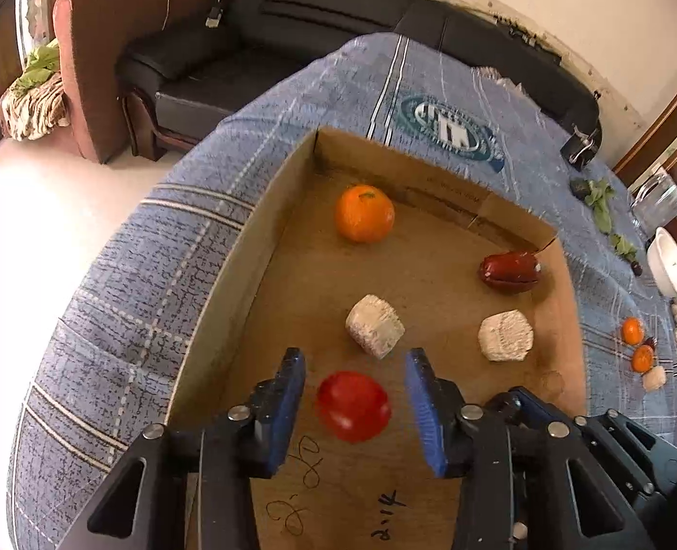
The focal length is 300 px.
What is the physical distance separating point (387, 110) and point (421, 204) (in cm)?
14.0

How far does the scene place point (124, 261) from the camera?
0.13 m

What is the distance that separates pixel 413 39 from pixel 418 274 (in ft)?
3.86

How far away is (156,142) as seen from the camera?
101.5 cm

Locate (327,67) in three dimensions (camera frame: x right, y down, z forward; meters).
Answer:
(-0.016, -0.243, 0.287)

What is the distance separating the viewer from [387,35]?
41.0cm

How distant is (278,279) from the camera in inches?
6.07

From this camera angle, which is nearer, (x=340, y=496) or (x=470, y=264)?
(x=340, y=496)

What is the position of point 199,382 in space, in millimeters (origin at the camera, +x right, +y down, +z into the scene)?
(-54, 41, 101)

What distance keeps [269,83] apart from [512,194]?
96.8 cm

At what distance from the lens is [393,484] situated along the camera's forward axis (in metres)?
0.11

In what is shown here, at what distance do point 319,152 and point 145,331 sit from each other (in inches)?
5.80

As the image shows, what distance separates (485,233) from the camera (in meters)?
0.20

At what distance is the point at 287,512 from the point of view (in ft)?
0.32

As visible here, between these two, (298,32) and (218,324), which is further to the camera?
(298,32)

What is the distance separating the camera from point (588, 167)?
0.40 metres

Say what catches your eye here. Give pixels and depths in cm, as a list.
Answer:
- pale cylindrical chunk (374, 325): 12.6 cm
- red date-like fruit (510, 271): 17.3 cm
- blue checked cloth (115, 291): 12.3 cm
- cardboard tray (222, 286): 11.3 cm
- orange (365, 212): 15.9 cm
- round emblem (448, 129): 29.0 cm

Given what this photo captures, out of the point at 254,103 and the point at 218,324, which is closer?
the point at 218,324
